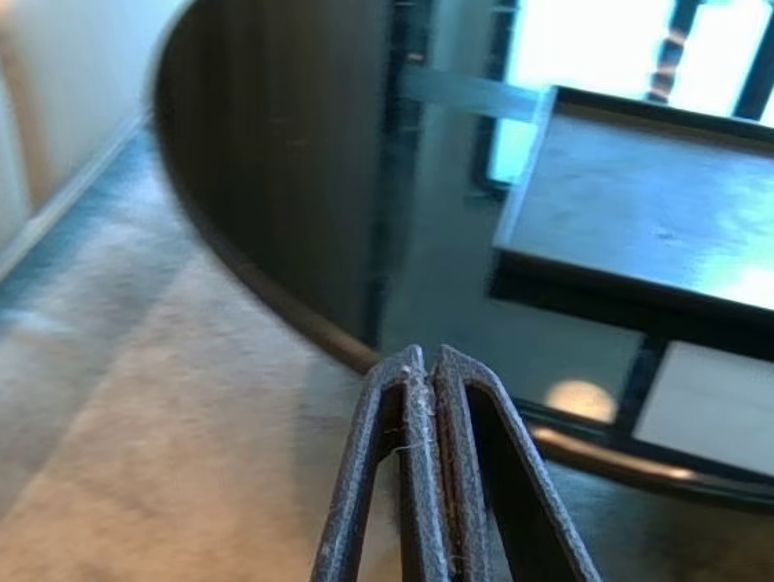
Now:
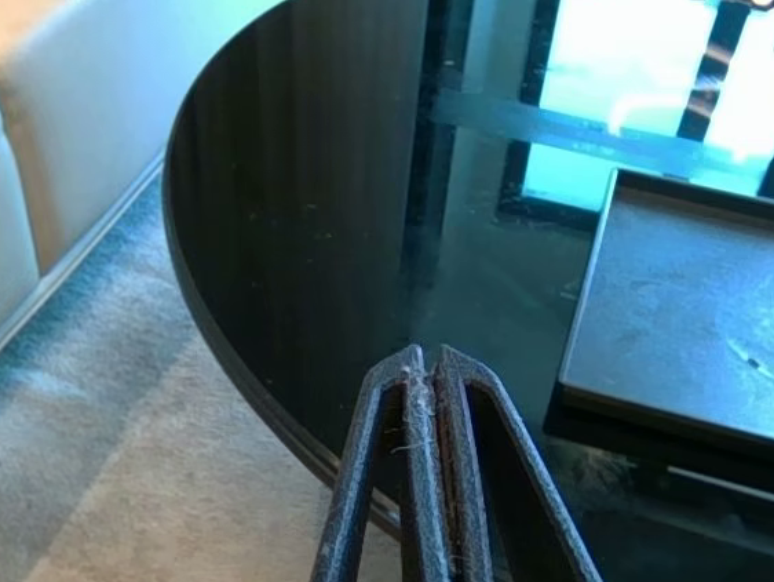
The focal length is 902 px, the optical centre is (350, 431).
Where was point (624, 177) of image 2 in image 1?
[561, 92]
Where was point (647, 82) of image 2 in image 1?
[586, 19]
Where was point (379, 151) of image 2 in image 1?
[344, 73]
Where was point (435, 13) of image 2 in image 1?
out of view
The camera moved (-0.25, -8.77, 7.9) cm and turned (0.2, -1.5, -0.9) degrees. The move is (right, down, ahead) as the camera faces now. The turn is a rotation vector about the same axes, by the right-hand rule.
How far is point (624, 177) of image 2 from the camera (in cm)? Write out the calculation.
In image 1: (561, 92)
Lens distortion: small
Corrected for the turn = (561, 92) rotated by (-0.2, 1.5, 0.9) degrees = (591, 97)
Shift in y = 97 - 177 = -80 px
Pixels from centre = 97 - 431 = -334 px
Depth = (focal length * move down - pixels from centre * move ahead) / shift = (902 * (-8.77) - (-334) * 7.9) / (-80) = (-7910.54 - (-2638.6)) / (-80) = -5271.94 / (-80) = 65.9 cm
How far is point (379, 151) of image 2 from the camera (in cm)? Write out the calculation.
In image 1: (344, 73)
Lens distortion: small
Corrected for the turn = (344, 73) rotated by (-0.2, 1.5, 0.9) degrees = (373, 77)
Shift in y = 77 - 151 = -74 px
Pixels from centre = 77 - 431 = -354 px
Depth = (focal length * move down - pixels from centre * move ahead) / shift = (902 * (-8.77) - (-354) * 7.9) / (-74) = (-7910.54 - (-2796.6)) / (-74) = -5113.94 / (-74) = 69.1 cm
